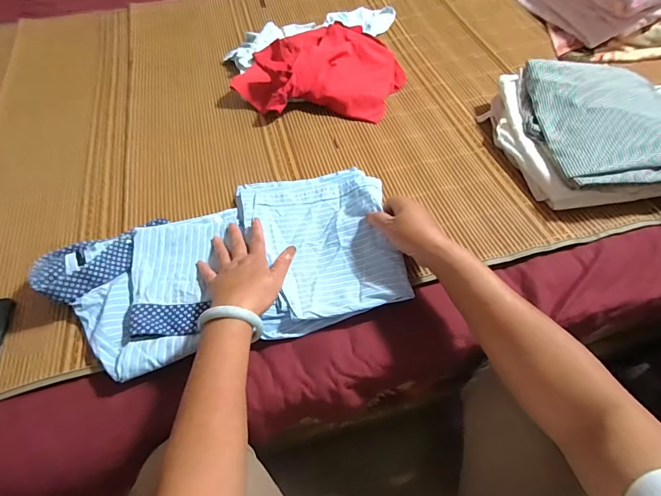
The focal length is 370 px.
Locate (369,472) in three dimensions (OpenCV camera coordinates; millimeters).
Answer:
(78, 460, 763)

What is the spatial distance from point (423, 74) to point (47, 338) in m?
0.82

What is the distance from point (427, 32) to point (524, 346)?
79.1cm

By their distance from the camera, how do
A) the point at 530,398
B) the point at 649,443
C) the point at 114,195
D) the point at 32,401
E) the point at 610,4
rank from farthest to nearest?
the point at 610,4, the point at 114,195, the point at 32,401, the point at 530,398, the point at 649,443

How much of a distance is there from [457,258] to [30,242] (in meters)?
0.63

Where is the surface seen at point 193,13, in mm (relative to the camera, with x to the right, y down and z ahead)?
(-355, -607, 941)

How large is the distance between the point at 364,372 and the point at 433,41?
2.534 feet

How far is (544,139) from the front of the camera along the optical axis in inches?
23.76

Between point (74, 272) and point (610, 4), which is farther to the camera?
point (610, 4)

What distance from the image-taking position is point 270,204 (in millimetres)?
590

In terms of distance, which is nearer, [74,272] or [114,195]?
[74,272]

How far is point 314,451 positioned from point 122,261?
55.8 centimetres

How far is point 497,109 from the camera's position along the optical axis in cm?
68.9

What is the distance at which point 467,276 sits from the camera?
1.369 ft

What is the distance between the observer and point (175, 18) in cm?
92.5

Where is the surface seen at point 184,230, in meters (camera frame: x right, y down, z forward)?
(-0.222, -0.027, 0.552)

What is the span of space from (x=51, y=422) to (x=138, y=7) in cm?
99.4

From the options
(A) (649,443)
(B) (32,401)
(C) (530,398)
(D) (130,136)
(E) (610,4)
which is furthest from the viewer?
(E) (610,4)

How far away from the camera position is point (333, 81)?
28.22 inches

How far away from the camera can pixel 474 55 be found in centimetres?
82.7

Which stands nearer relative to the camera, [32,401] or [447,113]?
[32,401]

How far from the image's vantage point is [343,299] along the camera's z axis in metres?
0.48

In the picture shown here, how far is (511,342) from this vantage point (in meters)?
0.39
